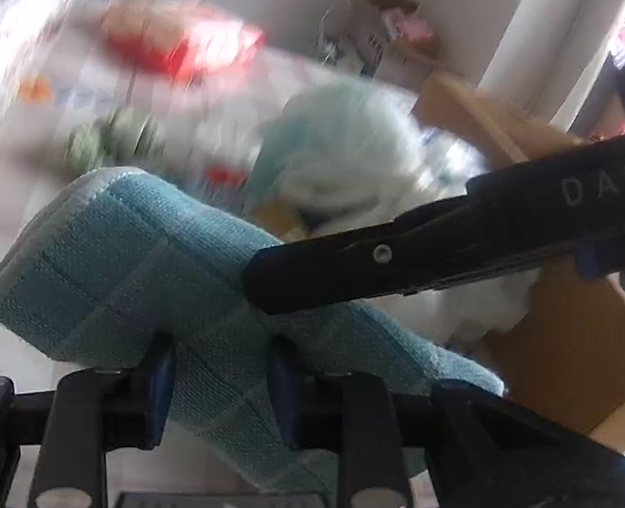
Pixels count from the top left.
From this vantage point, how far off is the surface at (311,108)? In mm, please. about 394 mm
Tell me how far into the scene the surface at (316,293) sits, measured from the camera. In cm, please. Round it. about 13 cm
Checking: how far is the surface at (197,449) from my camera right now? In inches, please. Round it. about 9 in
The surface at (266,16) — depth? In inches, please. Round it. about 80 in
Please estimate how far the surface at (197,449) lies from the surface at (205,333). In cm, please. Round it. about 13 cm
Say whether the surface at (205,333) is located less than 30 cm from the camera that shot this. yes
